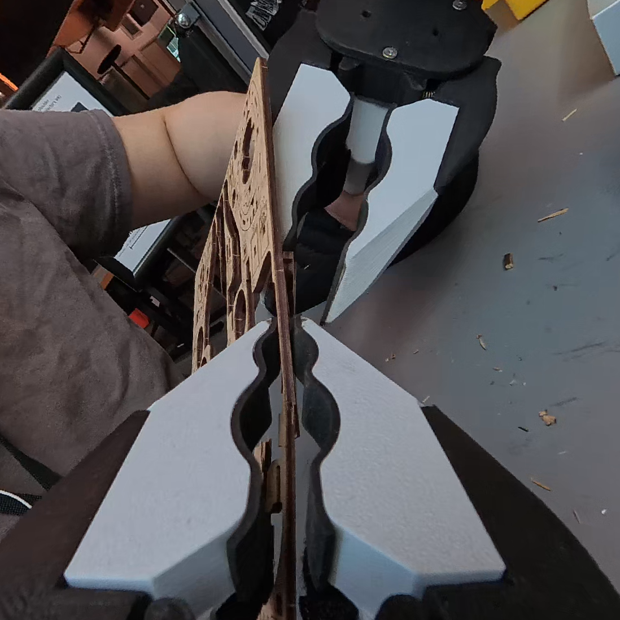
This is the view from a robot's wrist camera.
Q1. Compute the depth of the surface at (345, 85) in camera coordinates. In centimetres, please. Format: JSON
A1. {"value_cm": 20.7}

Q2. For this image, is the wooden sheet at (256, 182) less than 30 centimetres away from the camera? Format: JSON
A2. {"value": true}

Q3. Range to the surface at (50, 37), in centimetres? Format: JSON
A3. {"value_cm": 519.6}

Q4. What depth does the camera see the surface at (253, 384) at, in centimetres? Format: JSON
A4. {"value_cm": 10.1}

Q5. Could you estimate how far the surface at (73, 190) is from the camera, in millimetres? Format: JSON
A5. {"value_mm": 392}

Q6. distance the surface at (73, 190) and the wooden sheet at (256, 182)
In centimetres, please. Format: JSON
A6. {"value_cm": 29.6}

